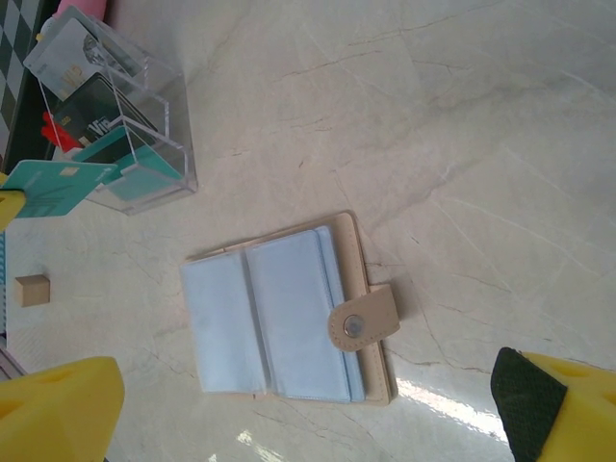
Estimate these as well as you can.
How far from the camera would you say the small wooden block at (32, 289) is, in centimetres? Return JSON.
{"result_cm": 46.5}
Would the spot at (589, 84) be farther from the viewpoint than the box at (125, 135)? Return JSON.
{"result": false}
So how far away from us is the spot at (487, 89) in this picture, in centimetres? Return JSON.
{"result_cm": 16.3}
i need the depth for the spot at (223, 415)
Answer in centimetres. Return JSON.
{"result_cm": 28.2}
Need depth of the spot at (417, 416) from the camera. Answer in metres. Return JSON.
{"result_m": 0.190}
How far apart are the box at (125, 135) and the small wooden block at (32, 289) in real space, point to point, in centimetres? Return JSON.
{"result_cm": 32.4}
